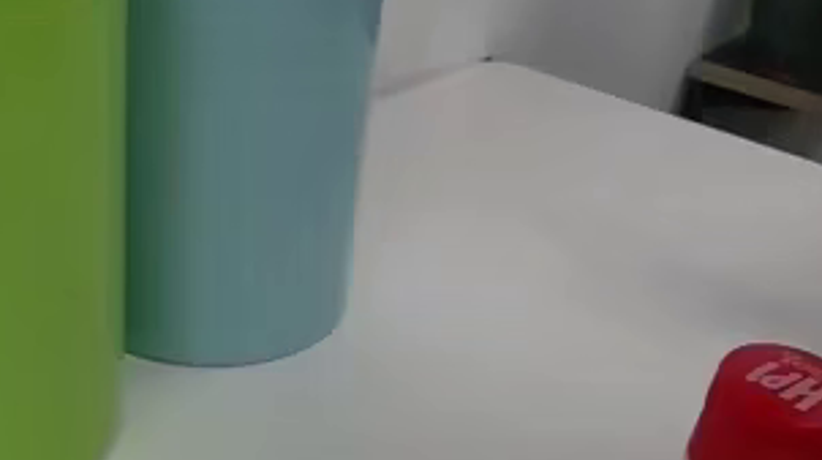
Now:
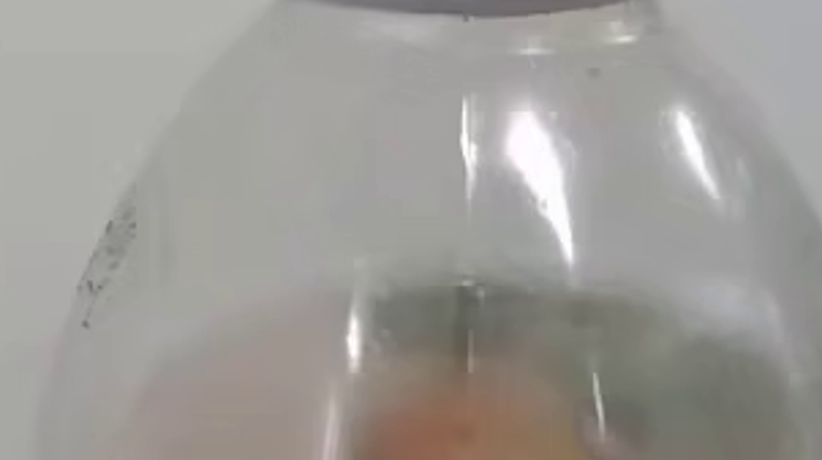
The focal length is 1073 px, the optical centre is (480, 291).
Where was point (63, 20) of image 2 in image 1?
out of view
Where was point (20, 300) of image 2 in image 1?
out of view
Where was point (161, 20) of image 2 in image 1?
out of view
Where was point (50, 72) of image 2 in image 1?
out of view
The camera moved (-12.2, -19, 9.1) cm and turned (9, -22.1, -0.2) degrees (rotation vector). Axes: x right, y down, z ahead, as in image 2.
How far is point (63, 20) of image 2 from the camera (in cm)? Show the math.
Same point in image 1: out of view, so can't triangulate
Estimated depth ≈ 36.1 cm
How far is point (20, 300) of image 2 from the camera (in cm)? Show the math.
Same point in image 1: out of view, so can't triangulate
Estimated depth ≈ 38.0 cm
